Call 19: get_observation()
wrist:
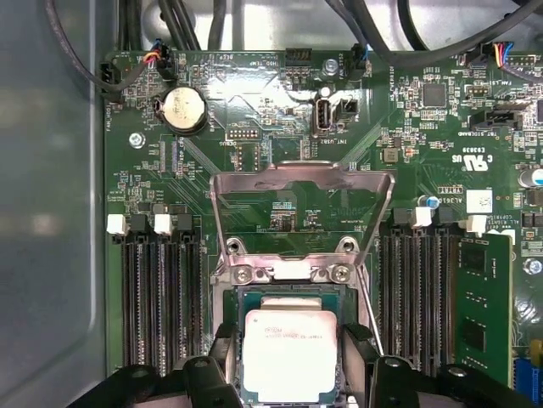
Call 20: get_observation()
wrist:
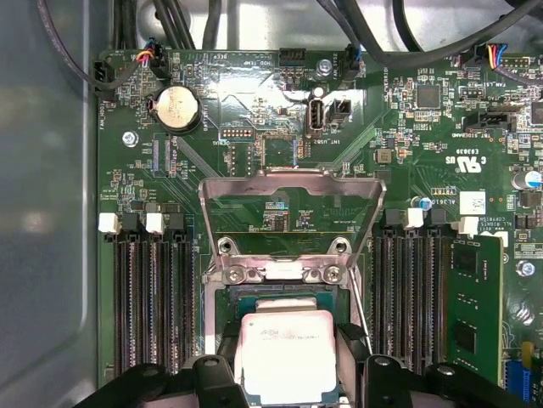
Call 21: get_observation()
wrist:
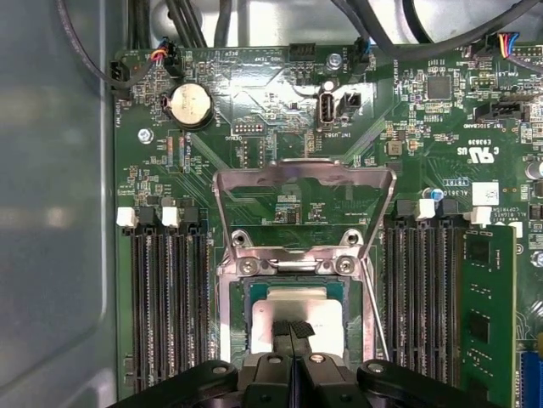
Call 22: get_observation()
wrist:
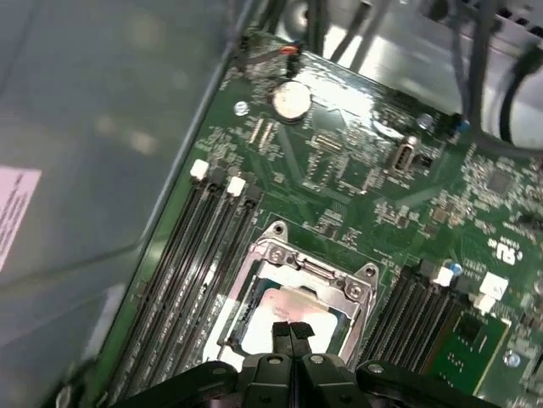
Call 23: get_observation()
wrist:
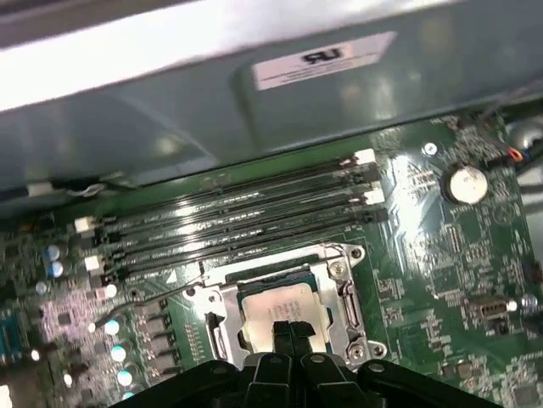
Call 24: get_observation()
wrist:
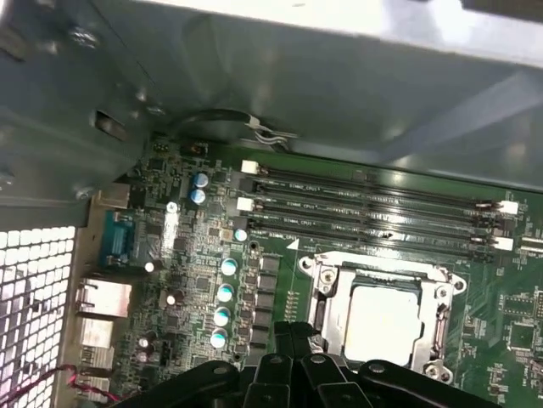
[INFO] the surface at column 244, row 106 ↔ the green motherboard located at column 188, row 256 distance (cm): 9.9
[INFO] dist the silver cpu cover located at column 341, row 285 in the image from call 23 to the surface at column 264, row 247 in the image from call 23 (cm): 4.6
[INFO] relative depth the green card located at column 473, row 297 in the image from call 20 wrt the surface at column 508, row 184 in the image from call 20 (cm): -2.4
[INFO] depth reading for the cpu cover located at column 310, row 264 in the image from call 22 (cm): 18.1
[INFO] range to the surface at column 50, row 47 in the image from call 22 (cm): 7.2
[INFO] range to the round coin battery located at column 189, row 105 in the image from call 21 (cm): 16.2
